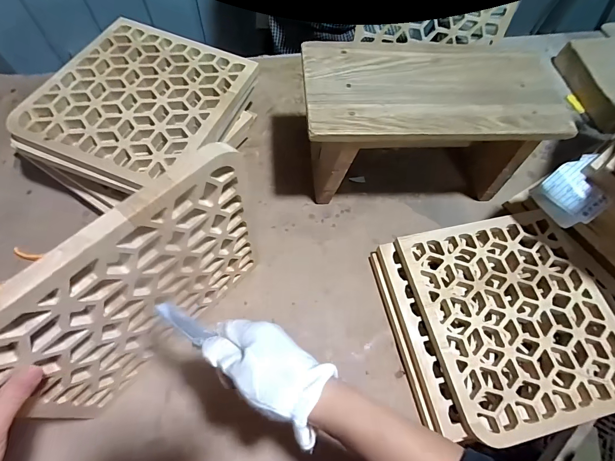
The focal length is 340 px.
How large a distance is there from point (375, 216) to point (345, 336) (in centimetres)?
22.9

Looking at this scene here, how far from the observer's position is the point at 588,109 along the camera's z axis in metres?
0.83

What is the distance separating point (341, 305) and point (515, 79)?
1.463 feet

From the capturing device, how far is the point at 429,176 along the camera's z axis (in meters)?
0.68

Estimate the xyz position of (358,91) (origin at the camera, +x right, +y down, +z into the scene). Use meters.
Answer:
(0.073, -0.201, 0.492)

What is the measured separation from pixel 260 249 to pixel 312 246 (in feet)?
0.30

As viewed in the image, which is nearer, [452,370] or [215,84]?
[452,370]

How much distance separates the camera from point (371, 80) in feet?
1.65

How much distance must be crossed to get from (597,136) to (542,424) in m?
0.70

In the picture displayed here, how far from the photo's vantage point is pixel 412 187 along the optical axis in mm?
675

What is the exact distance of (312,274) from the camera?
57.5 centimetres

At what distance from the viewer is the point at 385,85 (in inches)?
19.77

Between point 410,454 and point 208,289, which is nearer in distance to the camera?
point 410,454

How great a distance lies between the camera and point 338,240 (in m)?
0.61

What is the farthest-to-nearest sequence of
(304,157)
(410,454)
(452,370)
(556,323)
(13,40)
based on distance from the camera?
(13,40)
(304,157)
(556,323)
(452,370)
(410,454)

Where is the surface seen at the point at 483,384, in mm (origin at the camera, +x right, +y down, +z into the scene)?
(247, 217, 478)

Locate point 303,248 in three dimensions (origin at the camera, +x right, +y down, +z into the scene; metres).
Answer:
(-0.007, 0.031, 0.594)

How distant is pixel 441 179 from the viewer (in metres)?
0.68

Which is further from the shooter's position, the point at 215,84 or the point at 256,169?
the point at 256,169

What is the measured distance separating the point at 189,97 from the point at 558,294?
0.69 m

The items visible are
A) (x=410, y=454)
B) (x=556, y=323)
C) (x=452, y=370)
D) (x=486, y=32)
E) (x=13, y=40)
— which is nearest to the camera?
(x=410, y=454)

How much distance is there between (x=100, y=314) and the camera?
322mm

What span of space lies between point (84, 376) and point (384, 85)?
0.53m
